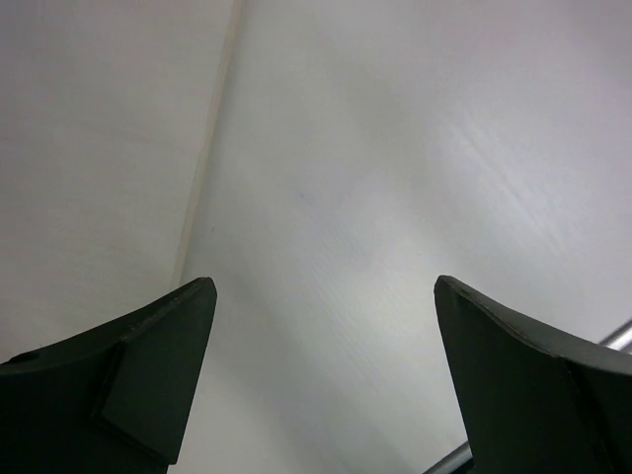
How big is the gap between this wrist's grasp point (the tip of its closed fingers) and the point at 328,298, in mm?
210

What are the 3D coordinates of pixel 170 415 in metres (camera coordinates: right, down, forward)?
(-0.043, 0.050, 0.108)

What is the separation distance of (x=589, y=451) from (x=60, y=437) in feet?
0.299

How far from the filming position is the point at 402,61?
1.118ft

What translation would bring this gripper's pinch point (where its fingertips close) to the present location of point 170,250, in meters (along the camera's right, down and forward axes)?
(-0.116, -0.009, 0.144)

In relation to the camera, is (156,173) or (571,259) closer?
(156,173)

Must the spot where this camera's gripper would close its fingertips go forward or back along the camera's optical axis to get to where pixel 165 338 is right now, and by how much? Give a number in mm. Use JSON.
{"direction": "back", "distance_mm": 44}

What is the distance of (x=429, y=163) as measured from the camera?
1.132 ft

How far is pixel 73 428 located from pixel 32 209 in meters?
0.294

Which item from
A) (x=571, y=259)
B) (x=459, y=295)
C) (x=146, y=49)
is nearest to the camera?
(x=459, y=295)

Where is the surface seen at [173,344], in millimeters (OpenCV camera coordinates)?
(-42, 31, 110)

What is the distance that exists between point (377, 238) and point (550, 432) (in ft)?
0.920

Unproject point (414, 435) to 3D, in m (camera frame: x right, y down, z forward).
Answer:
(0.088, 0.187, 0.361)

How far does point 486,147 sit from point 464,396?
0.911 feet

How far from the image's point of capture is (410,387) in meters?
0.358

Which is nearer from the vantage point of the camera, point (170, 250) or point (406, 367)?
point (170, 250)

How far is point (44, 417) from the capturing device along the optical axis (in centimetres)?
6.1

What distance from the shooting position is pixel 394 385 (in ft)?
1.177

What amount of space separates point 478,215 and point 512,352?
0.921 ft

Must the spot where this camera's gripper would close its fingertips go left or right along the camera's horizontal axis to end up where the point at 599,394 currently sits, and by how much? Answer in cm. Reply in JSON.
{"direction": "right", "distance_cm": 4.3}

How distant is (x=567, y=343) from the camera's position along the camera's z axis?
82 mm

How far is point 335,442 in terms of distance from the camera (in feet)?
1.195

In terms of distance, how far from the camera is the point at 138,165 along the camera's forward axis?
290mm

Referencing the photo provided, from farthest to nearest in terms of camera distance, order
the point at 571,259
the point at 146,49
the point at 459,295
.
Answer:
the point at 571,259, the point at 146,49, the point at 459,295

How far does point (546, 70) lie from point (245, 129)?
272 millimetres

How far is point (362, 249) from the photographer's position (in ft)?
1.155

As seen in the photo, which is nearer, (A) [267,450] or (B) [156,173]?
(B) [156,173]
